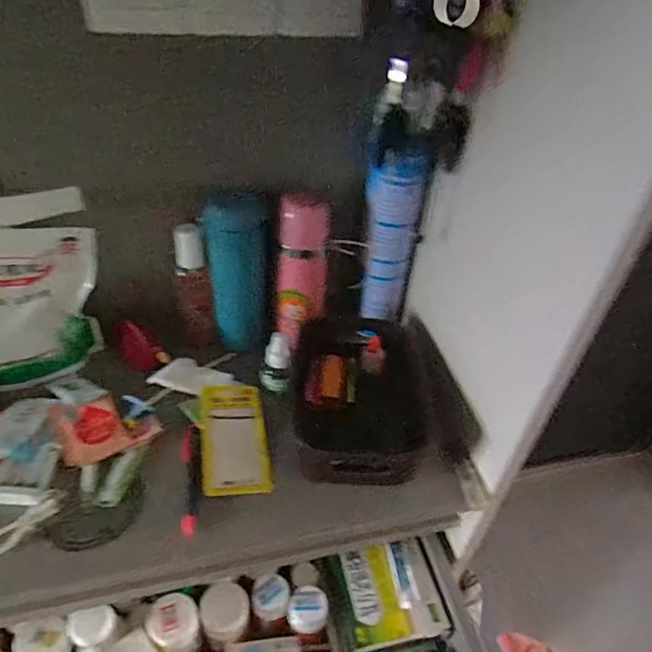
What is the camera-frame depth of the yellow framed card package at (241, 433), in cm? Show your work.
Opposite edges: (228, 384), (239, 496)
Actual size parallel to the image plane ≈ 12.2 cm
Size in pixels = √((239 − 228)² + (496 − 384)²) = 113 px
Focal length ≈ 510 px
Distance from the camera = focal length × actual size ÷ size in pixels = 510 × 12.2 ÷ 113 = 55.1 cm
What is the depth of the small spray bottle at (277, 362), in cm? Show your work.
Opposite edges: (284, 334), (270, 391)
Actual size parallel to the image plane ≈ 6.9 cm
Size in pixels = √((284 − 270)² + (391 − 334)²) = 59 px
Distance from the camera = focal length × actual size ÷ size in pixels = 510 × 6.9 ÷ 59 = 59.6 cm
